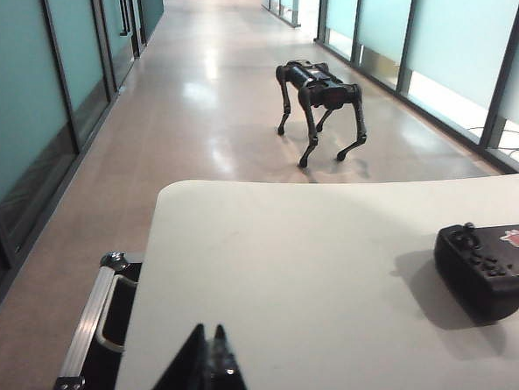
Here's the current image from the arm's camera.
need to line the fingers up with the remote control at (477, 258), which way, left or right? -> right
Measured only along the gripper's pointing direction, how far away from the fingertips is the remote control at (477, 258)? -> 237 millimeters
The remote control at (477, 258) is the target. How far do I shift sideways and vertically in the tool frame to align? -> 229 millimeters to the right / 173 millimeters down
